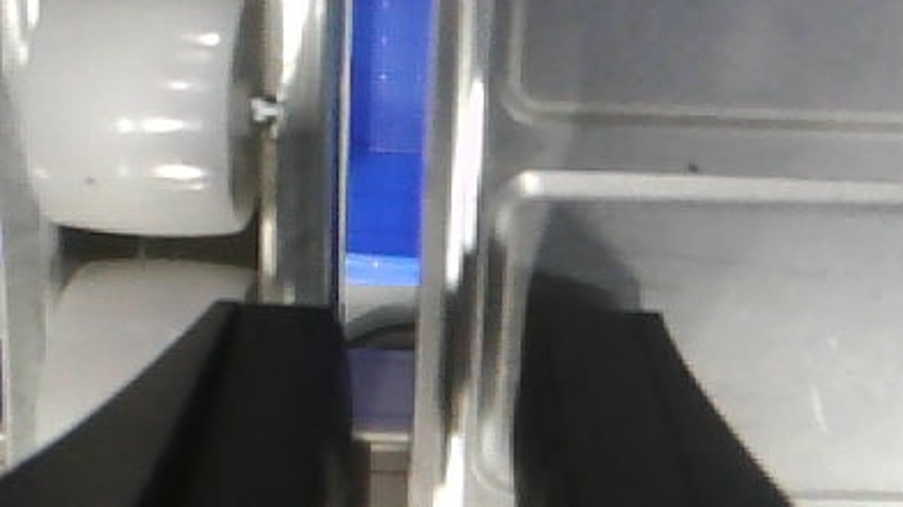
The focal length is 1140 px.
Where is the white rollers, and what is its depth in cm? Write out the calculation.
Pixel: (139, 104)
Edges: (26, 104), (261, 104)
Span in pixels = 261 - 26 = 235 px
True span ≈ 2.6 cm
Distance from the camera = focal length · true span / span in pixels = 1140 · 2.6 / 235 = 12.6 cm
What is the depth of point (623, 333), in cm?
11.3
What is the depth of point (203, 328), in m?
0.112
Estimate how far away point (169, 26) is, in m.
0.125
